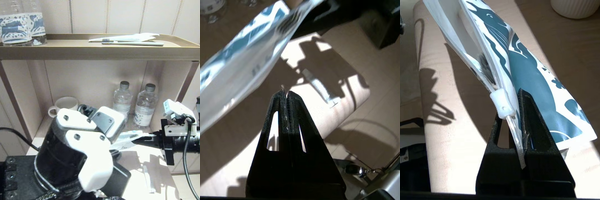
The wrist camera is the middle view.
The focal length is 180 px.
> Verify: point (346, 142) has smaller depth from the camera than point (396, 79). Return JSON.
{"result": true}
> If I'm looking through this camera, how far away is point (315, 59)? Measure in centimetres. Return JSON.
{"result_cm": 31.9}
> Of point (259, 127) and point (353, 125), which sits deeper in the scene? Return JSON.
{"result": "point (353, 125)"}
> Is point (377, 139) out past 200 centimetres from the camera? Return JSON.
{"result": false}
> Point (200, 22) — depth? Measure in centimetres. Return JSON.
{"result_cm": 30.2}
